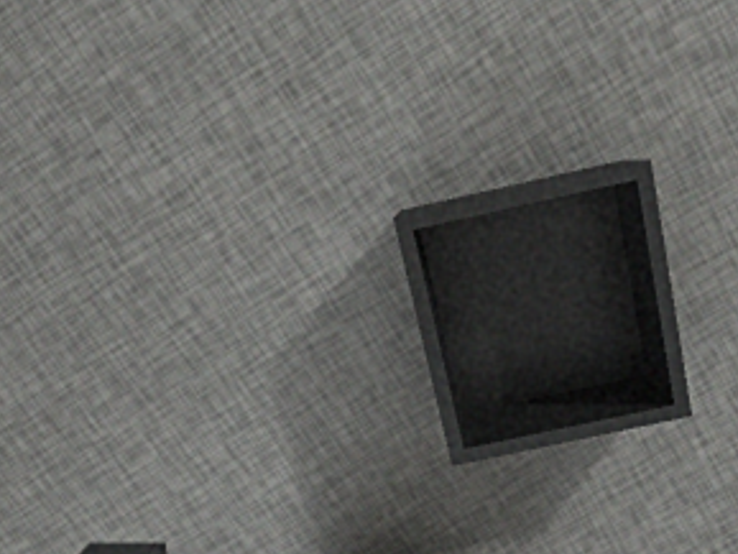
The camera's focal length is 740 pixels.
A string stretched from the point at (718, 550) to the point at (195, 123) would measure 13.0 in.
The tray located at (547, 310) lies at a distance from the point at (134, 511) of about 9.1 in.
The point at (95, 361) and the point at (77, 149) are 3.9 in apart.
